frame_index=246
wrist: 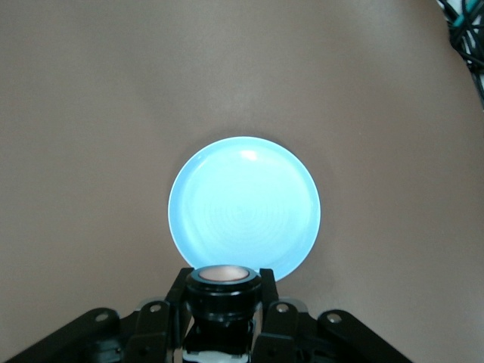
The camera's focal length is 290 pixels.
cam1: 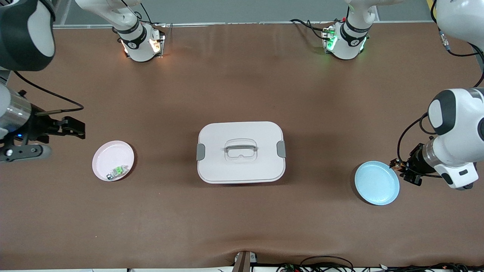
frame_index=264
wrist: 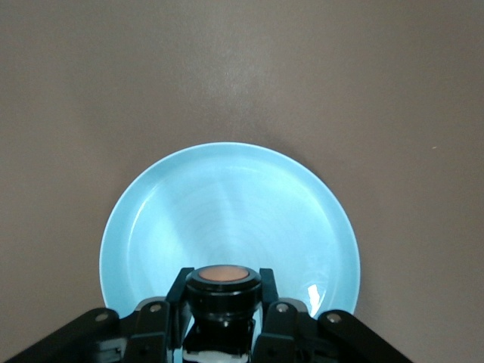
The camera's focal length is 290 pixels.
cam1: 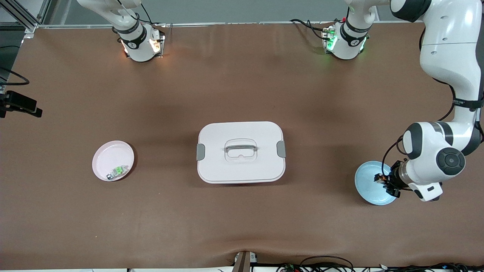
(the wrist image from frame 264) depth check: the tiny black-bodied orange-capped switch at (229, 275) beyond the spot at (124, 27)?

no

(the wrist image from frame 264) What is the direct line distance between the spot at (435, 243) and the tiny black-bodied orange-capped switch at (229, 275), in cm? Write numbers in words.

seventeen centimetres

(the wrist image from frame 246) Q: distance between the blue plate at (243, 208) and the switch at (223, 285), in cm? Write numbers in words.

twenty-five centimetres

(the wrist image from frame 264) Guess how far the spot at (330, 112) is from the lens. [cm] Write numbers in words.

twenty-two centimetres

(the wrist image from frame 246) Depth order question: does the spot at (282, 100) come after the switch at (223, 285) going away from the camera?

yes

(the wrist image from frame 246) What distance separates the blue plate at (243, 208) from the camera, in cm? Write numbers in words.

thirty-seven centimetres

